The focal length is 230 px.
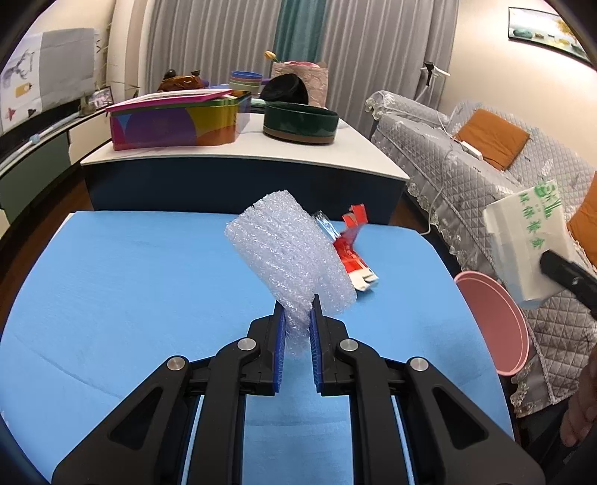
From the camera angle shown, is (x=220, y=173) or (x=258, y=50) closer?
(x=220, y=173)

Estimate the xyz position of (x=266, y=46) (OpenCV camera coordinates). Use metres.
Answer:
(-0.280, -1.685, 1.419)

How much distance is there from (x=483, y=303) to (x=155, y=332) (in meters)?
0.628

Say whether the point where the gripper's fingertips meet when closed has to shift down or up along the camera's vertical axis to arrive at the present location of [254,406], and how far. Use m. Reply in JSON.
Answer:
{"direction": "down", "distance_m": 0.108}

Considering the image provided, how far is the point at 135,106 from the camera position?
24.1 centimetres

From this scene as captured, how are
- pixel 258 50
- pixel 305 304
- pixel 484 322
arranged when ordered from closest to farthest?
pixel 305 304 → pixel 484 322 → pixel 258 50

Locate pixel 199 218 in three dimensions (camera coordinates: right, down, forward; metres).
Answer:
(-0.158, -0.039, 0.338)

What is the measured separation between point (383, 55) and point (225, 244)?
229.7 centimetres

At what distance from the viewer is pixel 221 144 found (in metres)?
0.326

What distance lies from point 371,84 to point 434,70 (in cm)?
65.2

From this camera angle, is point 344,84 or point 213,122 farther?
point 344,84

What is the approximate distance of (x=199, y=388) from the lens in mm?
60

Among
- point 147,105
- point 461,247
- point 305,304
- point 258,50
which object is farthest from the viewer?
point 258,50

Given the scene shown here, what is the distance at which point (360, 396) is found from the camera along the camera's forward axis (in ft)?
0.171

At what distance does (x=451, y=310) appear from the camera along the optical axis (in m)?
0.270

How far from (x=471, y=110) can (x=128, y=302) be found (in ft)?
7.046

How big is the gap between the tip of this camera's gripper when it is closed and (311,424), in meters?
0.126

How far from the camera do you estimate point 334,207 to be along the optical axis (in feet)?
1.208

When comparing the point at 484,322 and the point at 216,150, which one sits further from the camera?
the point at 484,322

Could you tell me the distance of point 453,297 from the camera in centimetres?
29.1

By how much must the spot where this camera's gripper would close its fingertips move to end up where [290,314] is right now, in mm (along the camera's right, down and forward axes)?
(-4, 1, -20)

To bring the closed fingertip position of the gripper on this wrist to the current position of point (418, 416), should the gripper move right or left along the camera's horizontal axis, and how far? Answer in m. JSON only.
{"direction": "right", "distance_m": 0.034}

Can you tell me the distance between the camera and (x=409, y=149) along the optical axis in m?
1.101

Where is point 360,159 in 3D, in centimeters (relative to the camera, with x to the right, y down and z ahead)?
(10.5, -14.2, 36.4)

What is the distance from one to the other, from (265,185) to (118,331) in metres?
0.280

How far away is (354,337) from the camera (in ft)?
0.752

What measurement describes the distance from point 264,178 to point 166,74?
1.126 feet
